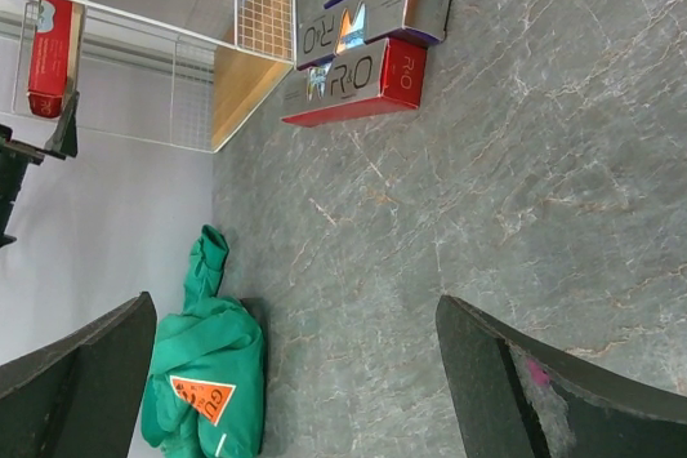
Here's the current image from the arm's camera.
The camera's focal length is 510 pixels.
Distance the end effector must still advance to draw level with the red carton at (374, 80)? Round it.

Looks like 11 inches.

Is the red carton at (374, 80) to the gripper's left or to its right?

Right!

